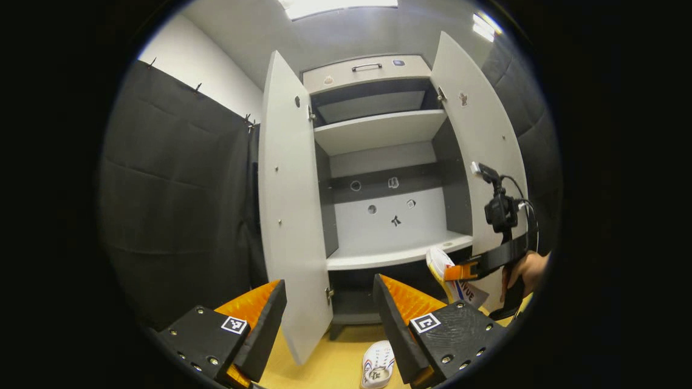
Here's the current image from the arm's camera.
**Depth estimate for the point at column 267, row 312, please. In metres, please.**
About 0.093 metres

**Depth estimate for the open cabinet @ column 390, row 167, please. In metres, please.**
About 0.712 metres

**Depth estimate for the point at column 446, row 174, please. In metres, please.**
About 0.620 metres

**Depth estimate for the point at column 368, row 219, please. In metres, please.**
About 0.700 metres

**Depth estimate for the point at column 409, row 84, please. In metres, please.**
About 0.559 metres

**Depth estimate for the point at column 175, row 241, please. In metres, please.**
About 0.741 metres

